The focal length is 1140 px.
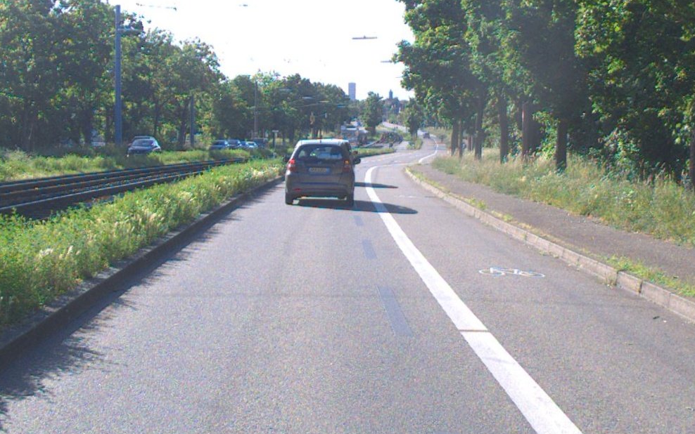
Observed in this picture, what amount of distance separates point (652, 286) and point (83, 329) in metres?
6.11

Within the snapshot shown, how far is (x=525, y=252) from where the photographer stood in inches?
651

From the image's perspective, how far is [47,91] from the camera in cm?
6264

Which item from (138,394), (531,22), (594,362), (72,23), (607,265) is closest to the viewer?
(138,394)

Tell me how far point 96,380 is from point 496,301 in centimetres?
487

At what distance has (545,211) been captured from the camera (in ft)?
79.2

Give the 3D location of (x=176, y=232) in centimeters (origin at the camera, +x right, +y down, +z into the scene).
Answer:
(-248, 22, 1652)

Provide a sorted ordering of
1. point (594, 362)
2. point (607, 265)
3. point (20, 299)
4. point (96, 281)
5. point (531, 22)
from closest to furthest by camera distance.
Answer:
point (594, 362) < point (20, 299) < point (96, 281) < point (607, 265) < point (531, 22)

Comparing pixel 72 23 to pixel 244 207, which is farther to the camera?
pixel 72 23

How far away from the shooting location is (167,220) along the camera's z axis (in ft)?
55.8

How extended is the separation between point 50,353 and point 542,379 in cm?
338

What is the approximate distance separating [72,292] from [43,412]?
3639 millimetres

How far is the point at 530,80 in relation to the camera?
98.4 ft

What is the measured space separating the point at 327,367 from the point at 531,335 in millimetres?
2204

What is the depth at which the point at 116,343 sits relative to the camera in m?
8.50

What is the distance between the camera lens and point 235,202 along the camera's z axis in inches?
1005

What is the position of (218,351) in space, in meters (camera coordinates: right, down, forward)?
(-0.91, 0.91, 8.14)

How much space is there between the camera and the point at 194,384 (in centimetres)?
709

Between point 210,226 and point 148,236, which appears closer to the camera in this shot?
point 148,236

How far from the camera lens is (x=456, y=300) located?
36.2 ft

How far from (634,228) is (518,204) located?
7.47 metres

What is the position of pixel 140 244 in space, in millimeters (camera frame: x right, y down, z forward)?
(-2517, 322, 13846)

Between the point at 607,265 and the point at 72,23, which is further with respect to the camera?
the point at 72,23
